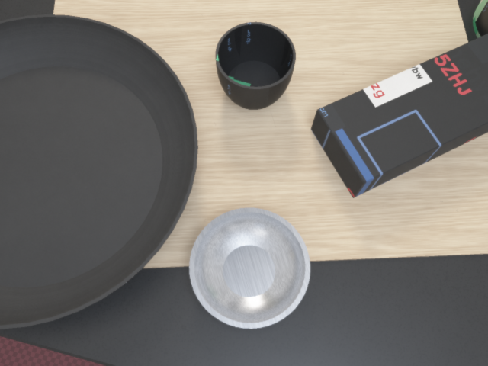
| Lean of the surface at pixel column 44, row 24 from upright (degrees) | 26° |
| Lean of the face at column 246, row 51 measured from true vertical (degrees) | 14° |
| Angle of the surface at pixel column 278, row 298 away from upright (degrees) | 57° |
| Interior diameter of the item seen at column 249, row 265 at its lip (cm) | 8.1 cm |
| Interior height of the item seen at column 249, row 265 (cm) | 2.1 cm |
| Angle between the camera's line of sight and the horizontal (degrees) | 69° |
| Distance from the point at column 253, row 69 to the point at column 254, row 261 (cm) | 17.3 cm |
